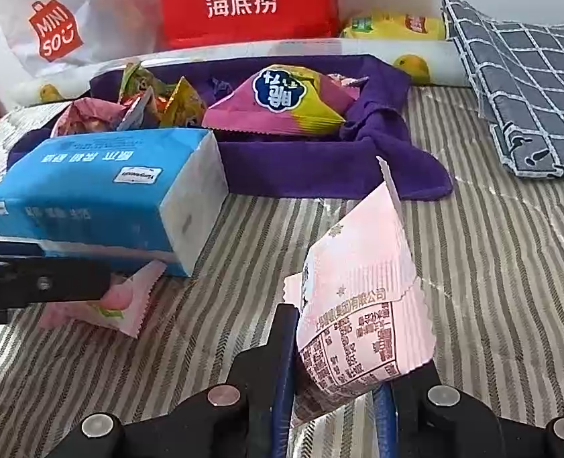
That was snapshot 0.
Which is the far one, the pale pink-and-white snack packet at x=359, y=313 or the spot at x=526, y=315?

That would be the spot at x=526, y=315.

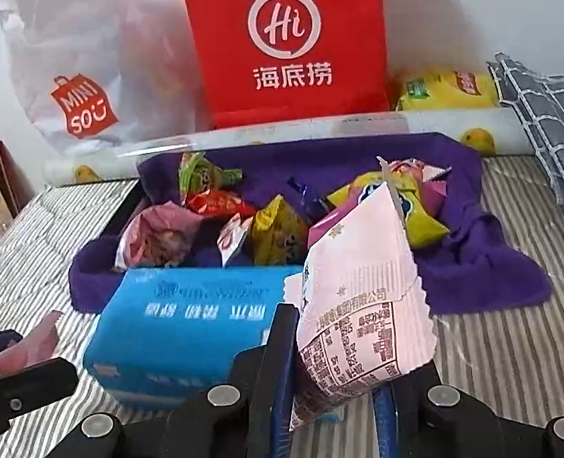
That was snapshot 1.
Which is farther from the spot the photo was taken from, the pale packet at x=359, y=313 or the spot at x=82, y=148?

Looks like the spot at x=82, y=148.

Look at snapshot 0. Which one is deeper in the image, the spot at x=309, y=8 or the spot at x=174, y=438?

The spot at x=309, y=8 sits farther back.

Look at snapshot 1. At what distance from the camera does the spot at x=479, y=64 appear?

Roughly 50.9 cm.

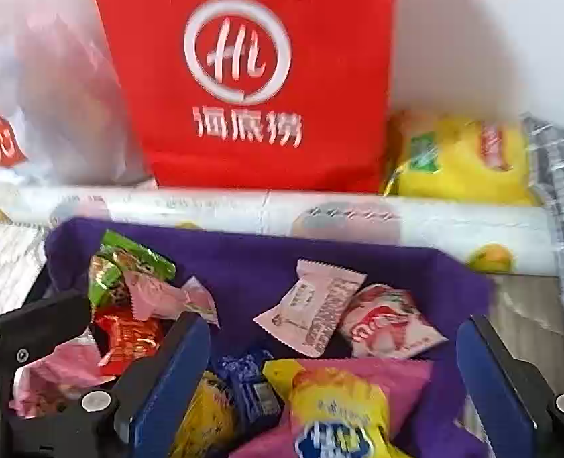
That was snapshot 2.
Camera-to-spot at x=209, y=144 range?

The camera is 35.5 cm from the spot at x=209, y=144.

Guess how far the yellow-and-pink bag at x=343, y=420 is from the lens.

19.2 cm, roughly.

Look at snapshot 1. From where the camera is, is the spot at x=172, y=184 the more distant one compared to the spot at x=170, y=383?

Yes.

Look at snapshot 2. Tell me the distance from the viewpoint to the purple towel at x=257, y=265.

About 33.0 cm from the camera.

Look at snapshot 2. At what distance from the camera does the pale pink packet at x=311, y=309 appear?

Depth: 28.4 cm.

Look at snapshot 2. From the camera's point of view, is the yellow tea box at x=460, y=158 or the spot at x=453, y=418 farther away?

The farther one is the yellow tea box at x=460, y=158.

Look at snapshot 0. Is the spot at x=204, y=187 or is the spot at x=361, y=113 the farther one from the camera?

Probably the spot at x=361, y=113.

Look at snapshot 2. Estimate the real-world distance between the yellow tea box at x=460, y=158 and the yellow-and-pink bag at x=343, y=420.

About 25.8 cm apart.

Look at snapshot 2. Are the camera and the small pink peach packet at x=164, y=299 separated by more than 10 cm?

Yes.

